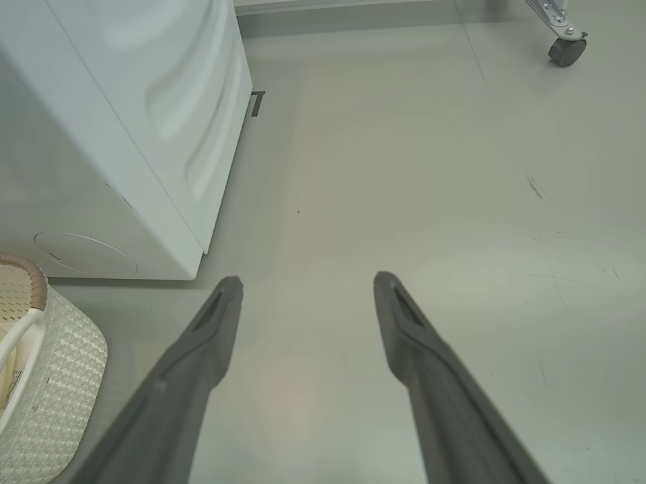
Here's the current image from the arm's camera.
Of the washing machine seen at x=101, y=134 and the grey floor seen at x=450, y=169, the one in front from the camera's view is the washing machine.
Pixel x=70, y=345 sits 31.7 cm from the camera.
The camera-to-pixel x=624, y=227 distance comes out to 45.3 cm.
